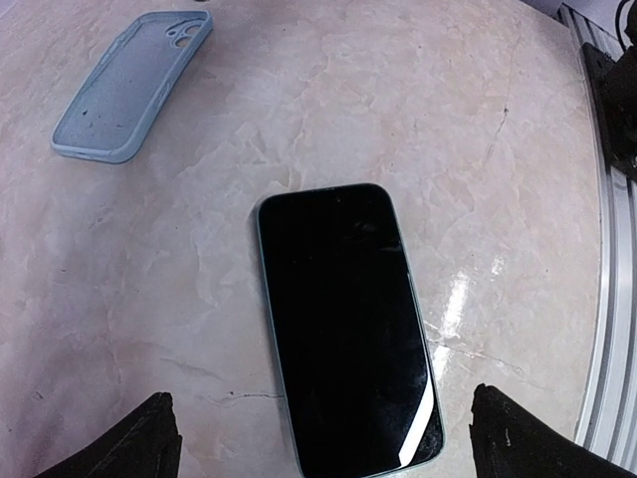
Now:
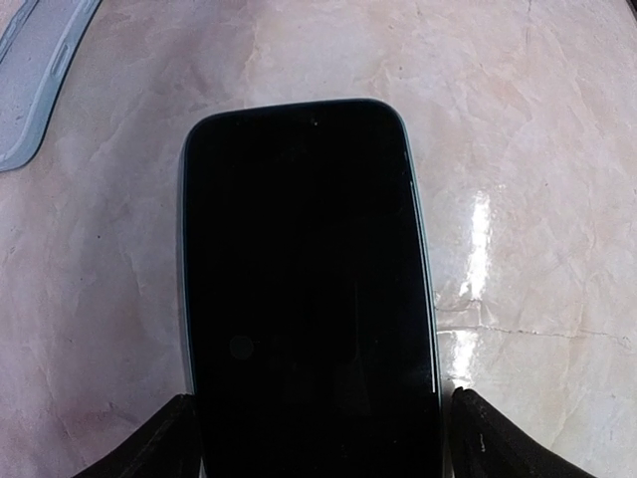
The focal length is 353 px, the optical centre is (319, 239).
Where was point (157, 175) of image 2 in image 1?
[225, 199]
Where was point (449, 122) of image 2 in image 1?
[414, 206]
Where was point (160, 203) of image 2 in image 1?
[224, 217]
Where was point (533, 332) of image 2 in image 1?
[444, 344]
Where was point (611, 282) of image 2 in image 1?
[511, 327]
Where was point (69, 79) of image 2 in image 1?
[163, 110]
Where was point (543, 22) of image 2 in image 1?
[507, 141]
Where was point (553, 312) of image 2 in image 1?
[461, 336]
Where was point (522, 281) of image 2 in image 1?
[441, 311]
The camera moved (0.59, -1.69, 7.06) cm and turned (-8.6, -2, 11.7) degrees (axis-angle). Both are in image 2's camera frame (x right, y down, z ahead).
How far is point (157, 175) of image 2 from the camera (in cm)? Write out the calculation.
Match in image 1: (225, 199)
Lens distortion: too large to triangulate
Estimated depth ≈ 11.4 cm
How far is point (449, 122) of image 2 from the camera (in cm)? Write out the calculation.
Match in image 1: (414, 206)
Lens distortion: too large to triangulate
Estimated depth ≈ 11.7 cm
